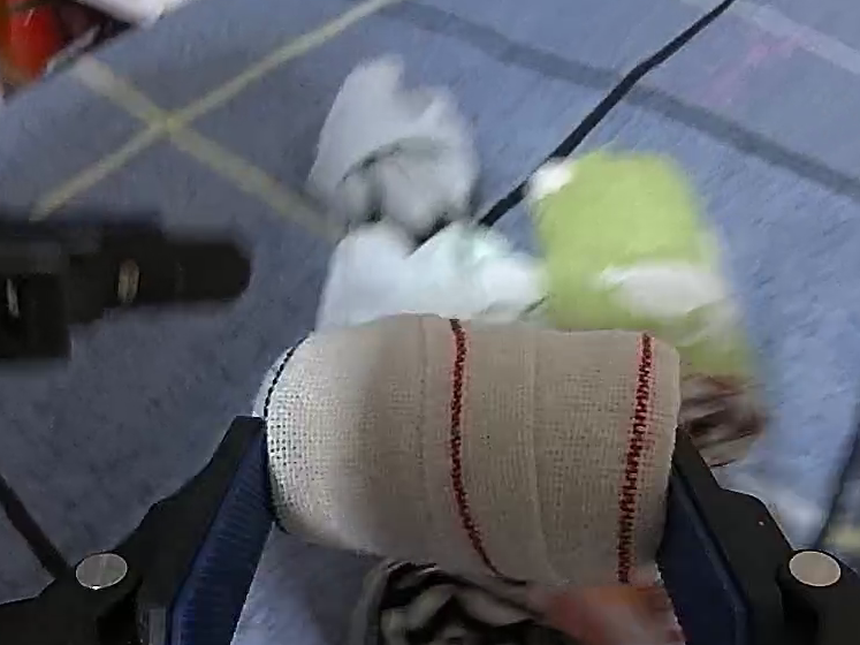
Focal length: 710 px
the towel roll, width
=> Approx. 4.2 centimetres.
